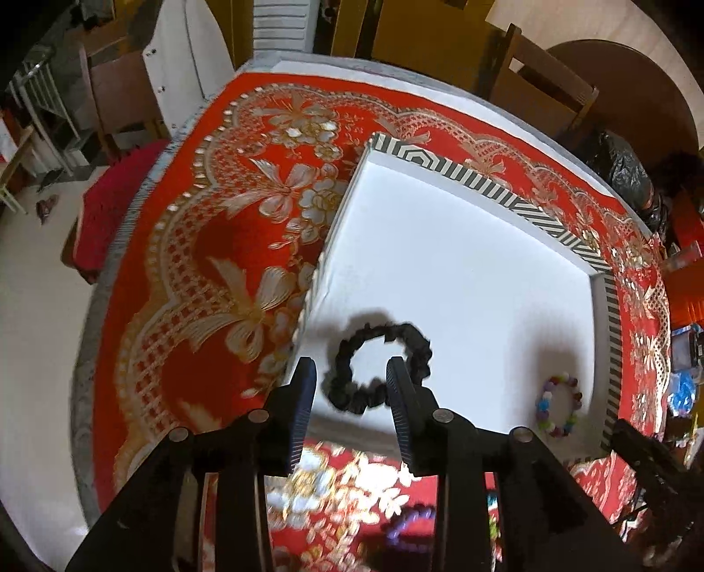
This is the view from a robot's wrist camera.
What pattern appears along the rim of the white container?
Dark and light geometric stripes
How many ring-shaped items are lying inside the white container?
Two
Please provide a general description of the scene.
A table is covered with a red cloth bearing ornate gold and cream decoration, and several ring-shaped items rest on and near an open white container. Black gripper fingers extend into view from the bottom of the photo. Wooden chairs and part of a pale floor are visible around the table.
Estimate the camera's range to the point seen at [379, 368].
173 millimetres
What's the depth of pixel [419, 519] in this frame?
140 millimetres
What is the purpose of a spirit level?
A spirit level is used to check whether a surface is horizontal or vertical.
